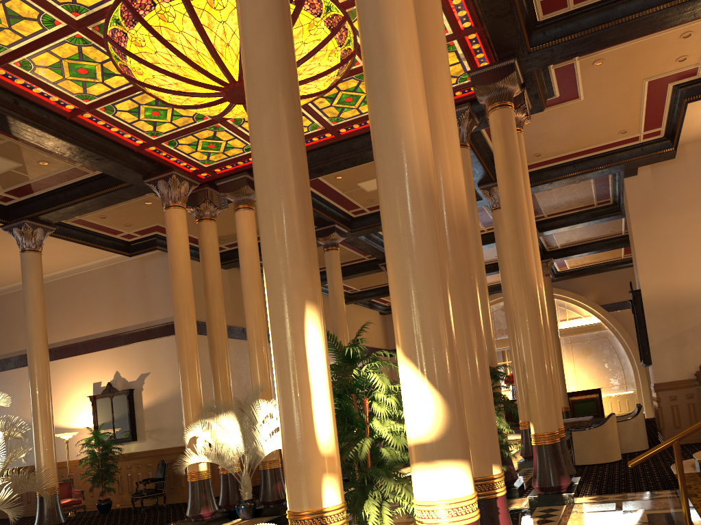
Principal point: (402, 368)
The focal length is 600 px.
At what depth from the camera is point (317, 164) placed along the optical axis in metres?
10.4

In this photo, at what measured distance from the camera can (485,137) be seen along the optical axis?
35.6 feet

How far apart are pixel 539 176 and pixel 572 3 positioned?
17.9ft

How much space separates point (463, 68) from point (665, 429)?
8465 millimetres

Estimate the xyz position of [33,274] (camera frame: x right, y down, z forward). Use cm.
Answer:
(-684, -176, 1114)

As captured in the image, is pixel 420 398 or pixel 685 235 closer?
pixel 420 398

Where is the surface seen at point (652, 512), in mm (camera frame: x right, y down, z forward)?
(2782, 1558, 6433)

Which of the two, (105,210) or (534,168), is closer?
(105,210)

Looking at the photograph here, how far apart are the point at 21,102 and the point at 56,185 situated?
2.89 metres

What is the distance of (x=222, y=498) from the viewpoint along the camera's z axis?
1035 centimetres

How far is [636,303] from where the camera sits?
13.0 meters

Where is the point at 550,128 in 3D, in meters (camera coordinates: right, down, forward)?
(2.71, -4.37, 10.82)

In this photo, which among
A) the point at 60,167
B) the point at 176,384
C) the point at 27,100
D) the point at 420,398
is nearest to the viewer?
the point at 420,398

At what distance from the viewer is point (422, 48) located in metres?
4.23

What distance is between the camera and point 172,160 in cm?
1009

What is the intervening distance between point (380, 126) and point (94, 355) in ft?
46.3

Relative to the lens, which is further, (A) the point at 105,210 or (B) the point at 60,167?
(A) the point at 105,210

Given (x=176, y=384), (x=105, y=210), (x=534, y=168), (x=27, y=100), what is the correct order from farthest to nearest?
(x=176, y=384)
(x=534, y=168)
(x=105, y=210)
(x=27, y=100)

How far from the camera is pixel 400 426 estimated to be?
423 centimetres

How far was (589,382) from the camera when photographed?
23.8 m

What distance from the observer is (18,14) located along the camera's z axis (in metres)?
6.36

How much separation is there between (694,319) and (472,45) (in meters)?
7.72

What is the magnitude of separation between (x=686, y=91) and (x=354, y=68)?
222 inches
